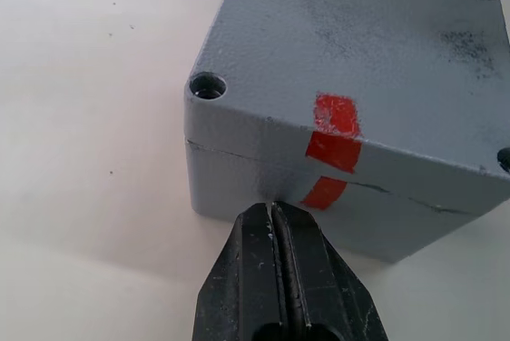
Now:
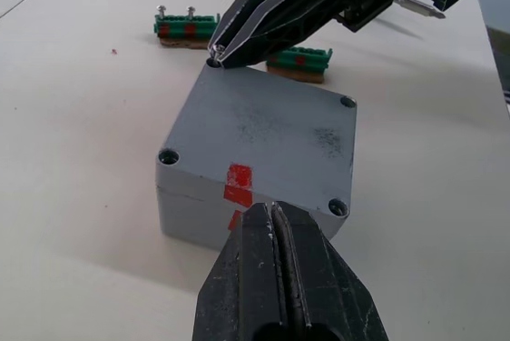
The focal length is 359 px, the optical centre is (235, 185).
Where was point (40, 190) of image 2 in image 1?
[16, 154]
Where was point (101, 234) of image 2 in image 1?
[105, 215]
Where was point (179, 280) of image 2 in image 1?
hidden
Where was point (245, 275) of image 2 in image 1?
on the gripper
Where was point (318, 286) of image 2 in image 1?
on the gripper
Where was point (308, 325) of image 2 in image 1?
on the gripper
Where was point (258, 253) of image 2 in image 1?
on the gripper
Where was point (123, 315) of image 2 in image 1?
out of view
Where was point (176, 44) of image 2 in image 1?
out of view
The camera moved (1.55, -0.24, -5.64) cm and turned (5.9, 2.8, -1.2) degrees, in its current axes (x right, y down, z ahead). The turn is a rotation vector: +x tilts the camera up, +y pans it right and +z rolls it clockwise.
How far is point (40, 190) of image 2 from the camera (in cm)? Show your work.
In image 1: (16, 154)
Lens distortion: small
With the camera's turn undone = (16, 154) rotated by (-5.9, -2.8, 1.2) degrees = (-7, 186)
Shift in x = -7 - 40 = -47 px
Pixels from centre = -7 - 235 = -242 px
Depth = (focal length × move right - pixels from centre × move ahead) / shift = (359 × 1.55 - (-242) × (-5.64)) / (-47) = (556.45 - 1364.88) / (-47) = -808.43 / (-47) = 17.2 cm
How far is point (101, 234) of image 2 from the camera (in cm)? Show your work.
In image 1: (105, 215)
Lens distortion: small
With the camera's turn undone = (105, 215) rotated by (-5.9, -2.8, 1.2) degrees = (82, 251)
Shift in x = 82 - 101 = -19 px
Pixels from centre = 82 - 235 = -153 px
Depth = (focal length × move right - pixels from centre × move ahead) / shift = (359 × 1.55 - (-153) × (-5.64)) / (-19) = (556.45 - 862.92) / (-19) = -306.47 / (-19) = 16.1 cm
